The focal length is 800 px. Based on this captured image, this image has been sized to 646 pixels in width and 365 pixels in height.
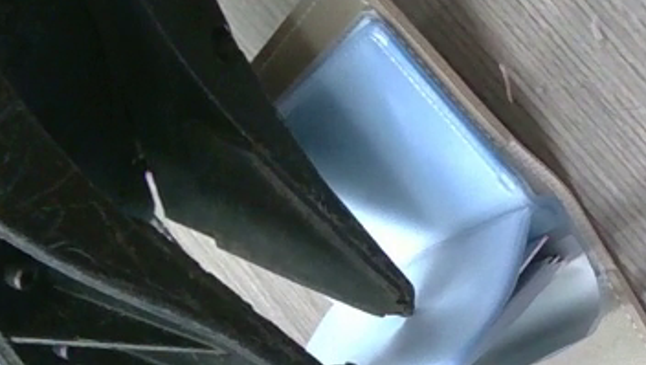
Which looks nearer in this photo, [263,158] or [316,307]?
[263,158]

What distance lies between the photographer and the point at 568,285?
0.20 m

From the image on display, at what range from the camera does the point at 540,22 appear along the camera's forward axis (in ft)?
0.61

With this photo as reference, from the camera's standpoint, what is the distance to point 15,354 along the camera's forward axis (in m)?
0.18

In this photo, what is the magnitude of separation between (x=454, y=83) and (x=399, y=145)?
0.072ft

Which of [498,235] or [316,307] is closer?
[498,235]

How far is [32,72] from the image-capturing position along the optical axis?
17.8cm

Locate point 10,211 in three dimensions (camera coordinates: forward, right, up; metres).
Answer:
(0.148, -0.054, -0.006)

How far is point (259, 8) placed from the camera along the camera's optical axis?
0.26m

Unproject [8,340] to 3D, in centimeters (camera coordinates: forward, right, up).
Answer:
(18.0, -6.7, -3.5)

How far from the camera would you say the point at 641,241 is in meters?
0.18

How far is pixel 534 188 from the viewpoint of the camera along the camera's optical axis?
19.6cm

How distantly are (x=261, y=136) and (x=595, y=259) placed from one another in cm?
8.7

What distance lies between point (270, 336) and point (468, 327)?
0.144 feet

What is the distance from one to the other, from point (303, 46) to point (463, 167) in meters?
0.05

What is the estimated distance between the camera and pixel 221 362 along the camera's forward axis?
18.2 centimetres

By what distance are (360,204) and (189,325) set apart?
0.232ft

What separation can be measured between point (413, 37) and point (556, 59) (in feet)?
0.11

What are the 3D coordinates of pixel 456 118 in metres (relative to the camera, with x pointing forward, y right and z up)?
(0.193, 0.033, 0.015)

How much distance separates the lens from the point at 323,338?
0.755 ft

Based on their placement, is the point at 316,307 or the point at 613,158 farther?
the point at 316,307
